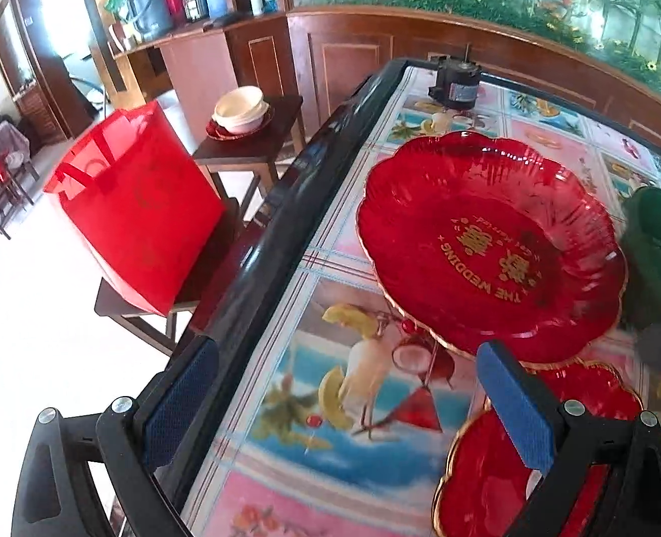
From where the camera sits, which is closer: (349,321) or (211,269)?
(349,321)

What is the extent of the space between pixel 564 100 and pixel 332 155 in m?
0.418

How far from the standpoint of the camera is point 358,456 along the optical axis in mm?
156

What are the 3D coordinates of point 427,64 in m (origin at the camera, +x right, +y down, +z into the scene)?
(0.152, -0.327, 0.406)

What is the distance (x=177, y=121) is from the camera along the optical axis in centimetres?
132.2

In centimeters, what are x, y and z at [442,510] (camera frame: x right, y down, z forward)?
(5.5, 12.5, 11.5)

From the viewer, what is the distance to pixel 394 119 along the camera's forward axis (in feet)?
1.075

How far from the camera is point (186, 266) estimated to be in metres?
0.524

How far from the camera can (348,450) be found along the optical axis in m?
0.159

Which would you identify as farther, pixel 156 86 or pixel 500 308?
pixel 156 86

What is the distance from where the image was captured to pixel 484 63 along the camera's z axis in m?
0.815

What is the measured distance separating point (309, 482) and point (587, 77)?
50.94 inches

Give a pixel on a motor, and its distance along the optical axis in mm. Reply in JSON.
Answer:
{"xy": [454, 83], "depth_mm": 309}

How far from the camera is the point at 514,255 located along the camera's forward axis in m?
0.213

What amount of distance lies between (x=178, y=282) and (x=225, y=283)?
348 mm

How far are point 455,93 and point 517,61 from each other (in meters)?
0.809

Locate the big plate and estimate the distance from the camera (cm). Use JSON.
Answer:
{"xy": [492, 250], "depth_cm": 21.7}

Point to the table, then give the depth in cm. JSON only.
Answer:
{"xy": [351, 507], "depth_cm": 13.9}

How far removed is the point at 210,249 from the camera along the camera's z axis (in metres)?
0.574

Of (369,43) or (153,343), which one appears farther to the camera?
(369,43)
